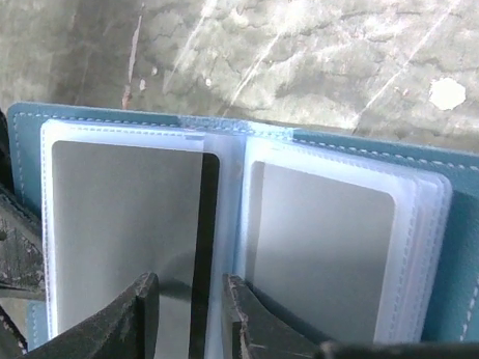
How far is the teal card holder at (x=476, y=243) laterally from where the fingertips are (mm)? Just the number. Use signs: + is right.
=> +66
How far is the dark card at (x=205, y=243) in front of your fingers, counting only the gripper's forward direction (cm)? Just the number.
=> 0.6
